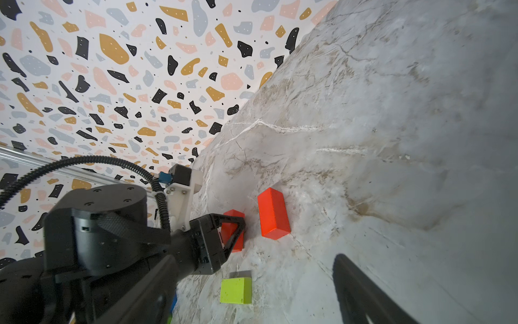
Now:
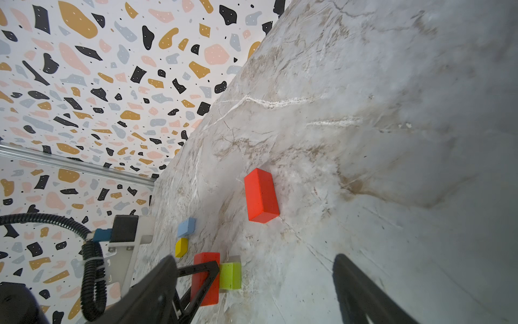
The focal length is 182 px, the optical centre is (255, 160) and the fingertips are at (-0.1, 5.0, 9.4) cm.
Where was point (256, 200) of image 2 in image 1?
[269, 217]
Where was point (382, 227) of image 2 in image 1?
[387, 246]
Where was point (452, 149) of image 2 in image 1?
[445, 180]
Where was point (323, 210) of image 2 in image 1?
[332, 229]
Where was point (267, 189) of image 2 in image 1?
[279, 207]
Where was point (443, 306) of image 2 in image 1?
[443, 318]
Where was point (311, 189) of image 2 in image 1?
[321, 210]
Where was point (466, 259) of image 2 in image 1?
[460, 276]
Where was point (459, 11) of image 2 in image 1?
[447, 66]
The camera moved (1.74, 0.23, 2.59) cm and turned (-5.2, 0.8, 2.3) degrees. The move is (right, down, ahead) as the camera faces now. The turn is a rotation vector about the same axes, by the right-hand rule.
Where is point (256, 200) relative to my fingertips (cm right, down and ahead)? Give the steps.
In image 1: (269, 217)
Lens distortion: small
Without the rotation = (269, 217) rotated by (5.2, -0.8, -2.3) degrees = (268, 199)
Shift in x = 268 - 256 = 12 px
Pixels from centre = 268 - 255 = 13 px
Depth = (focal length × move right - pixels from centre × move ahead) / shift = (182 × 1.74 - 13 × 2.59) / 12 = (316.68 - 33.67) / 12 = 283.01 / 12 = 23.6 cm
Right of the camera ≈ 0.1 cm
Down from the camera ≈ 4.9 cm
Offset = (right, down, depth) - fingertips = (0.1, 4.9, 23.6) - (-0.1, 5.0, 9.4) = (0.2, -0.1, 14.2) cm
Between the fingers? no
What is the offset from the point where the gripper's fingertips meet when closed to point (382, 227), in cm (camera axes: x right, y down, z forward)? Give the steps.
In image 1: (387, 246)
Lens distortion: small
Without the rotation = (387, 246) rotated by (5.2, -0.8, -2.3) degrees = (381, 221)
Shift in y = 221 - 227 = -6 px, too small to triangulate
Depth ≈ 14.6 cm
Right of the camera ≈ 10.3 cm
Down from the camera ≈ 5.1 cm
Offset = (right, down, depth) - fingertips = (10.3, 5.1, 14.6) - (-0.1, 5.0, 9.4) = (10.4, 0.1, 5.2) cm
Between the fingers? no
